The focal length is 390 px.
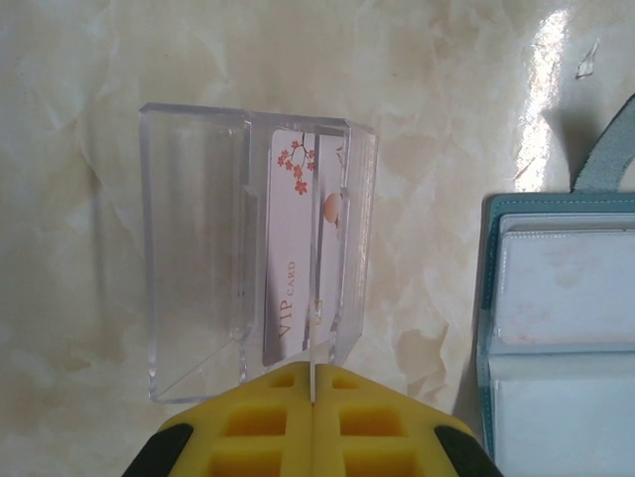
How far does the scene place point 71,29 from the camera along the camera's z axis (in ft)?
0.56

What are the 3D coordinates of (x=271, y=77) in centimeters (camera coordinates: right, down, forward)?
(-1.8, -7.4, 17.5)

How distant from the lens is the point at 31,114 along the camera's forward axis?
17.7 cm

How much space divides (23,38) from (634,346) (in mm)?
323

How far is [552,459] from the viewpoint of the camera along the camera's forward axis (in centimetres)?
19.1

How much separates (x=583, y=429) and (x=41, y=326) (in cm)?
27.8

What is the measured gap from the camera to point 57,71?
0.570 feet

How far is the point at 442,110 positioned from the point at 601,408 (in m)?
0.17

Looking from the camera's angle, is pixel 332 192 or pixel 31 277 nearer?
pixel 332 192

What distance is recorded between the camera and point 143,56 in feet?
0.57

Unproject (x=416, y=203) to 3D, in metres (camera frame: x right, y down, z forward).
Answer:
(0.051, -0.019, 0.188)

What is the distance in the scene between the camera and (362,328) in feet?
0.66

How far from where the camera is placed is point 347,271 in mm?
192

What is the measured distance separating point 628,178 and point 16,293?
30.7 cm

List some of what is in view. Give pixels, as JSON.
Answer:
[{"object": "clear plastic tray", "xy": [193, 248]}]

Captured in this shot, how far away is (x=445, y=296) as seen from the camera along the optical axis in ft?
0.65

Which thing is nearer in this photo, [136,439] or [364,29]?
[364,29]

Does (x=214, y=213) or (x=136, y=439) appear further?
(x=136, y=439)
